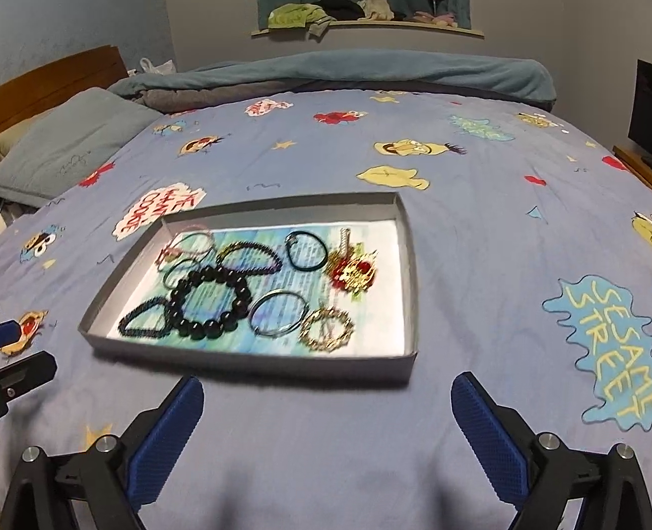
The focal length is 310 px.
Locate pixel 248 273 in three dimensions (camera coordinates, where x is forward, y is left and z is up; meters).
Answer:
(0.290, 0.074, -0.008)

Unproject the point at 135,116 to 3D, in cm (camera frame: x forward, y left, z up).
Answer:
(94.1, 73.1, 59.7)

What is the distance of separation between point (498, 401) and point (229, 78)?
1259mm

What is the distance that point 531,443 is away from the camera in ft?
0.20

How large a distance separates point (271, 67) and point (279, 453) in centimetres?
119.9

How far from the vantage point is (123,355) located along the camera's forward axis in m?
0.22

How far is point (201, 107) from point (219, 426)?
1193 mm

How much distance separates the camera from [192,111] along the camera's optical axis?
1.01m

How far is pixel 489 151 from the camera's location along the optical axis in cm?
47.8

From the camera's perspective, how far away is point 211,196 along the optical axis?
435mm

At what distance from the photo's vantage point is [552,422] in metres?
0.14

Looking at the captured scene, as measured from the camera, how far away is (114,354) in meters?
0.23

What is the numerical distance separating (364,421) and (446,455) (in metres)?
0.05

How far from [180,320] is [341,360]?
0.16 metres

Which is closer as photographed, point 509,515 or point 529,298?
point 509,515

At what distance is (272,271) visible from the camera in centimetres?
28.7

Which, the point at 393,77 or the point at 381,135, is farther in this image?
the point at 393,77

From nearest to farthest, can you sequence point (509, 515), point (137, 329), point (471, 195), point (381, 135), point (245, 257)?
1. point (509, 515)
2. point (137, 329)
3. point (245, 257)
4. point (471, 195)
5. point (381, 135)

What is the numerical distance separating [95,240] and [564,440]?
60.5cm

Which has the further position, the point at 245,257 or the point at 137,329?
the point at 245,257

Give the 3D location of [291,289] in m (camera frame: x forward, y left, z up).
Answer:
(0.266, 0.029, -0.021)

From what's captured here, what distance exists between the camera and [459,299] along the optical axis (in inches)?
9.11

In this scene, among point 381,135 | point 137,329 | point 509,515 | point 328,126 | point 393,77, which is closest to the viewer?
point 509,515
